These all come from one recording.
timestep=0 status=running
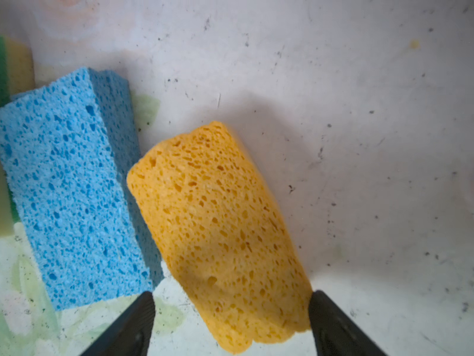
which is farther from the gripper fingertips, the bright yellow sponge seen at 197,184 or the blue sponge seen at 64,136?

blue sponge

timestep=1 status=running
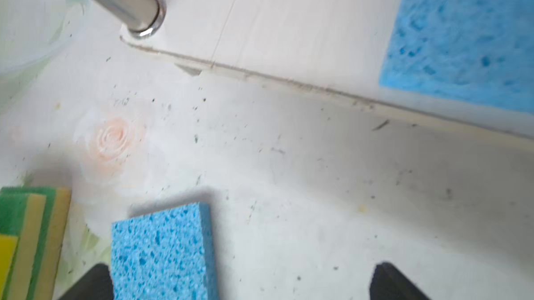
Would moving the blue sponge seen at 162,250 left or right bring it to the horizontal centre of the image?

right

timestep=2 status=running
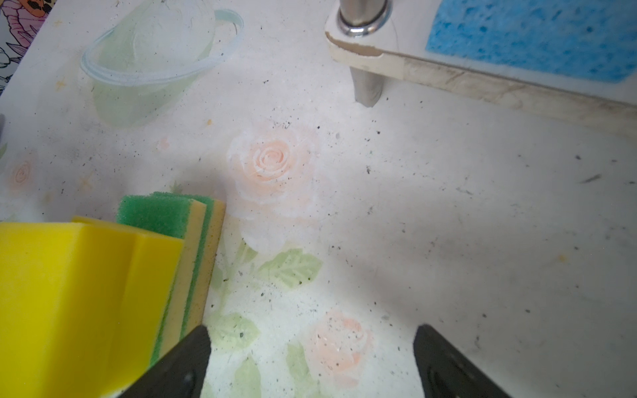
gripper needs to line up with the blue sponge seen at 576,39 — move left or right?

right

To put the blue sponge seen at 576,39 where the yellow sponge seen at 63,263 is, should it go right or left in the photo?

left

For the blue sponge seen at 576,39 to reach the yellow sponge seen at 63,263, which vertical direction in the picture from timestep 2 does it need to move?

down

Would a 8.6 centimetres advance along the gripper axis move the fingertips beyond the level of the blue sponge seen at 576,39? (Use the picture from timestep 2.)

yes

